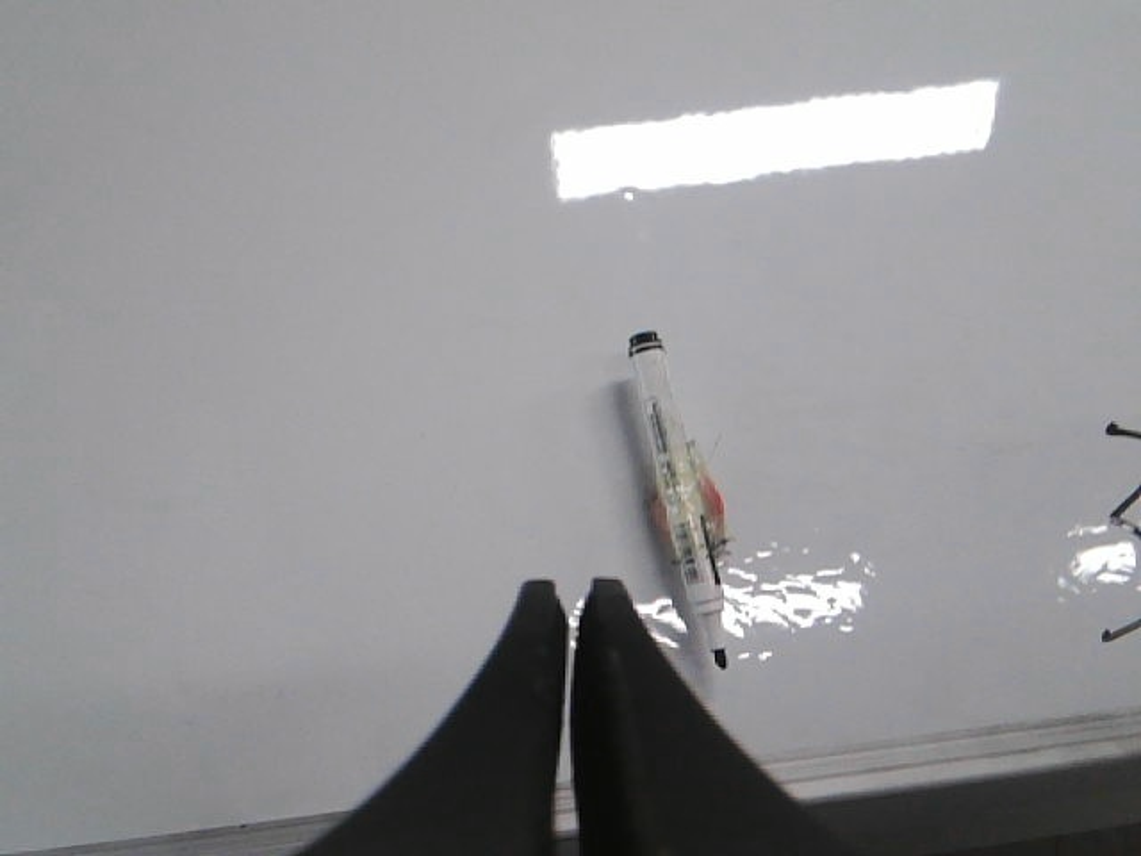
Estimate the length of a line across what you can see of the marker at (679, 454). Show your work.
True size ≈ 13.0 cm
Endpoints: (660, 340), (713, 656)
Size in pixels = √((713 - 660)² + (656 - 340)²) = 320 px
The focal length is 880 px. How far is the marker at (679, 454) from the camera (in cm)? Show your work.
Depth = focal length · true size / size in pixels = 880 · 13.0 / 320 = 35.8 cm
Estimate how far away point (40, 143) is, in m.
0.40
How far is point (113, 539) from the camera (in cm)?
35.6
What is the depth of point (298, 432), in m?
0.37
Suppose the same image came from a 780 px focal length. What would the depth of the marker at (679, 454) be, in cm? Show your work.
Depth = focal length · true size / size in pixels = 780 · 13.0 / 320 = 31.7 cm
